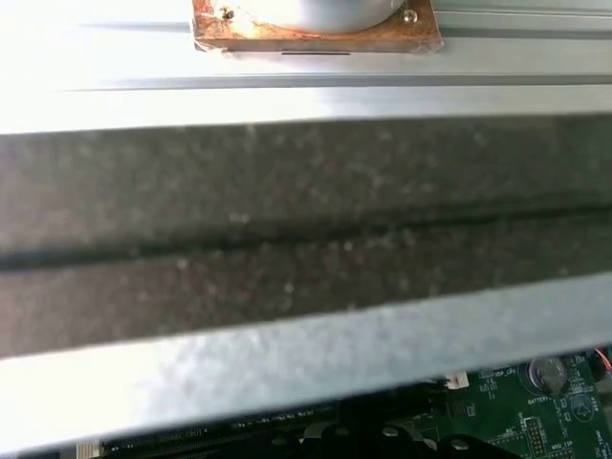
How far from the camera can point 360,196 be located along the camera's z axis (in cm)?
2.5

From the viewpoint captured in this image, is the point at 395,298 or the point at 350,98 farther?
the point at 350,98

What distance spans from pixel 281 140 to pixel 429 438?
7.11 inches

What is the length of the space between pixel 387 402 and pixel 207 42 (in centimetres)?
21.5

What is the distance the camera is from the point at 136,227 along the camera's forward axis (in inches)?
0.88

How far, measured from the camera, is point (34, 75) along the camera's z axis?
20.5 centimetres

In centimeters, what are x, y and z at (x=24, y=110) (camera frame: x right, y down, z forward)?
(-15.0, -6.6, 19.9)

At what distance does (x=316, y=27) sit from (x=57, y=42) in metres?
0.150

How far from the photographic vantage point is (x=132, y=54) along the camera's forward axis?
21.8 cm

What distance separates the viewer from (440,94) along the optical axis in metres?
0.246

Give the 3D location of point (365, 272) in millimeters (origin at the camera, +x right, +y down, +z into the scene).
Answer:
(4, 3, 26)

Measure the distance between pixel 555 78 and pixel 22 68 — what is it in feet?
1.113

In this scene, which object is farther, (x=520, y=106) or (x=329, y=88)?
(x=520, y=106)

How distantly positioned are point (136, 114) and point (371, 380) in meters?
0.222

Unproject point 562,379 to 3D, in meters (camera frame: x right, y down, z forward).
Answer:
(0.123, 0.070, 0.179)

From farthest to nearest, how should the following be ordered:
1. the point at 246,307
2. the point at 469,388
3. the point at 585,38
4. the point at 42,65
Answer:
the point at 585,38, the point at 42,65, the point at 469,388, the point at 246,307

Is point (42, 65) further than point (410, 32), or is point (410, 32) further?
point (410, 32)

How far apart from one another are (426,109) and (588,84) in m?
0.133

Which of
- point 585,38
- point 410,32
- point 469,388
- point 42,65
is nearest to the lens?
point 469,388

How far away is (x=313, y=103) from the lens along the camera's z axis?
0.750ft

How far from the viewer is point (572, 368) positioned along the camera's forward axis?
188 millimetres

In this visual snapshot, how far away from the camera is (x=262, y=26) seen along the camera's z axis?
226mm

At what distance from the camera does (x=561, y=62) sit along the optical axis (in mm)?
272
